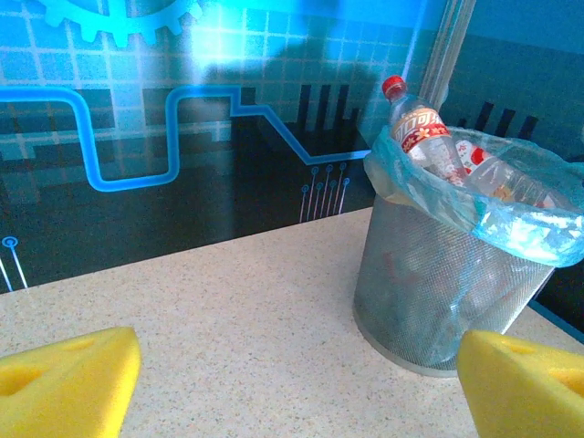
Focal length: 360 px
- Say the depth of the spot at pixel (157, 61). I need it in m.
- 0.48 metres
- Say the depth of the spot at pixel (380, 154). I need it in m.
- 0.43 metres
- Say the depth of the spot at pixel (437, 53). I need it in m.
- 0.72 metres
- Say the depth of the spot at pixel (456, 248). I need it in m.
- 0.38 metres
